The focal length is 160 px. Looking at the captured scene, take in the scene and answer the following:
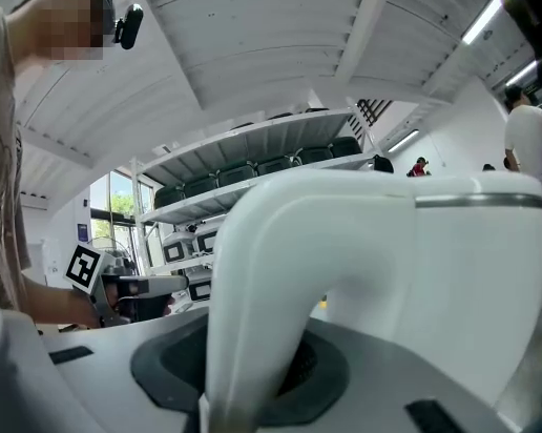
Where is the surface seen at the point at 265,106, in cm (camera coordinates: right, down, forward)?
(-4.0, -145.4, 190.5)

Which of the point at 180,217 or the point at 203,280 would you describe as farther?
the point at 180,217

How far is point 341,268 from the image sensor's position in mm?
62

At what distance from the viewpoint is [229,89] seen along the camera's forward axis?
1713 mm

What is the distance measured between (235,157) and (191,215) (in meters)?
0.74

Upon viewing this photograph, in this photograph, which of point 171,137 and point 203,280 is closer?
point 203,280

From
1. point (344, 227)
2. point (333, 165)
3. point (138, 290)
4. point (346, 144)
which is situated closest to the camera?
point (344, 227)

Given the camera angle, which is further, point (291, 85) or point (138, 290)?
point (291, 85)

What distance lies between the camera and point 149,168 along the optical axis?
111.7cm

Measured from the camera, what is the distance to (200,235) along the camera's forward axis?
3.859 ft

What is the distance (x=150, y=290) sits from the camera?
17.2 centimetres

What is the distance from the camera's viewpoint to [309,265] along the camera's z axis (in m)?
0.06

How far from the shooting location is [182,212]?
1.22 metres

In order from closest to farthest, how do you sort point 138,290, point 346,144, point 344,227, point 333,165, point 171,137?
point 344,227, point 138,290, point 333,165, point 346,144, point 171,137

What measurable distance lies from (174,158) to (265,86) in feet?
5.18

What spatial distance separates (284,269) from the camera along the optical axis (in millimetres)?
57

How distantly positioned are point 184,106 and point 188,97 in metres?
0.27

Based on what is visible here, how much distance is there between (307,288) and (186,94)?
7.116ft

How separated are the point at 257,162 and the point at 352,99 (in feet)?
3.50

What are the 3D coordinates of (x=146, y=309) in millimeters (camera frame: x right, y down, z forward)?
(-198, 150, 183)

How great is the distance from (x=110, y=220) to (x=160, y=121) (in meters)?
4.59

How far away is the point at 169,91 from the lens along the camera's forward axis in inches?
57.48

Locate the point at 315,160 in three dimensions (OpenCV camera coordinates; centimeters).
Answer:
(35.7, -44.4, 123.4)
